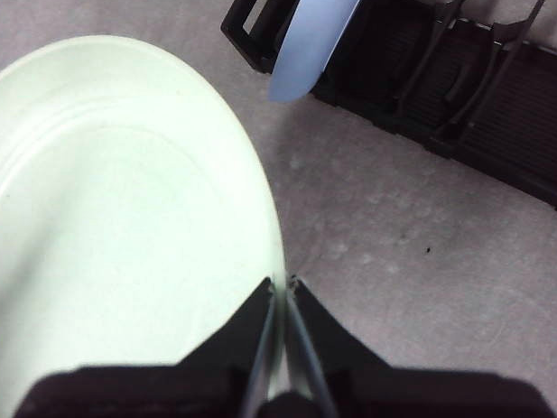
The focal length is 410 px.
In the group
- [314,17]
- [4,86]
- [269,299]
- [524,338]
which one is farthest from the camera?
[524,338]

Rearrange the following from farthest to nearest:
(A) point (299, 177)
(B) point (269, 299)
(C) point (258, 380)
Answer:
(A) point (299, 177), (B) point (269, 299), (C) point (258, 380)

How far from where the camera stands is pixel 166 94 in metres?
0.162

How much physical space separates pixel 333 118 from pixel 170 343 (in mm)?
285

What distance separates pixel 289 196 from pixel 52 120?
0.243 metres

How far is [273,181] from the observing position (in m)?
0.410

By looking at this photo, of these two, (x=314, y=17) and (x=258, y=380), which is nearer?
(x=258, y=380)

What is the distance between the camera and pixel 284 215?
0.403 m

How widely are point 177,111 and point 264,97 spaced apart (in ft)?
0.889

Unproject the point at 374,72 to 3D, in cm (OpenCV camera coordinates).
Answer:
(8.9, -12.7, 37.9)

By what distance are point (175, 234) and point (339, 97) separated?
0.251 m

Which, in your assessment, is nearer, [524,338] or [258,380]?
[258,380]

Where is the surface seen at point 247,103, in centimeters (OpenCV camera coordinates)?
(-3.2, -11.1, 42.7)

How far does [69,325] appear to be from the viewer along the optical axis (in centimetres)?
19.6

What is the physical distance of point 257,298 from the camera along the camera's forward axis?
0.113 m

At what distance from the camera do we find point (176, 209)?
0.176m

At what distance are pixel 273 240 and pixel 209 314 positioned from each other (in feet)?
0.192

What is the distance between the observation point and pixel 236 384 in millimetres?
64

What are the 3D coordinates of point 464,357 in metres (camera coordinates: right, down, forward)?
(0.158, 0.126, 0.344)

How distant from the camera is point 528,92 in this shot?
1.126ft

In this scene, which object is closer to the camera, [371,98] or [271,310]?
[271,310]

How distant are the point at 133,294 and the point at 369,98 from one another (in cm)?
27.9

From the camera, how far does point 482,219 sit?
0.351 metres
